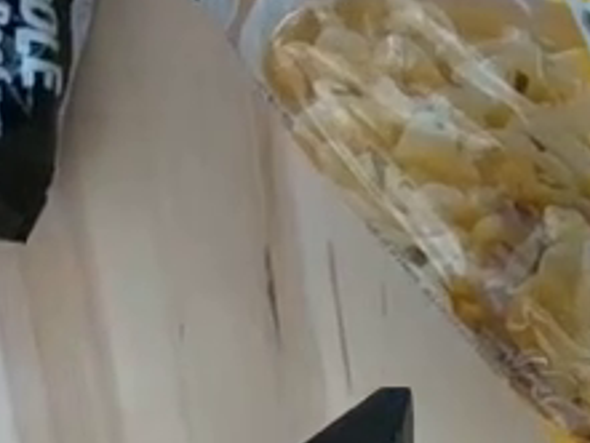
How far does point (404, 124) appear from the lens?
3.82 inches

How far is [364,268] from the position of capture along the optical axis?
14.6cm

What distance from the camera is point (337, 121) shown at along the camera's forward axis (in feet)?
0.33

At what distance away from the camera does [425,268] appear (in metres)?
0.10

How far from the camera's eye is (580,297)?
0.10 m

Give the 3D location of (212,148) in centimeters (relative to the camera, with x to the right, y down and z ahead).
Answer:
(-1.3, -1.2, 15.8)

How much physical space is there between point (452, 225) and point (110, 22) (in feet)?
0.29

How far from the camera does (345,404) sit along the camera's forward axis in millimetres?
148

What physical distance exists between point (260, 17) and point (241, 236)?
0.204 feet

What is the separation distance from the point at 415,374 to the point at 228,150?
0.05 meters

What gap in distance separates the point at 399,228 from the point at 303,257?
1.91 inches

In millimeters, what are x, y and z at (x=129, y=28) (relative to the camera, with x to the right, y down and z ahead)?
(-27, -33, 165)

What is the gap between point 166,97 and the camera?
162mm

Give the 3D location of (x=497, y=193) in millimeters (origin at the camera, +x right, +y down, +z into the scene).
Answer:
(23, -3, 96)

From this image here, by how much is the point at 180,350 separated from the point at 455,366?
5.1cm

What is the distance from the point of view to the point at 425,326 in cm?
14.1

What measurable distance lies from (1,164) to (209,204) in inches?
1.33

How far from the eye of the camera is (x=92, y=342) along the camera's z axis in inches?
6.75
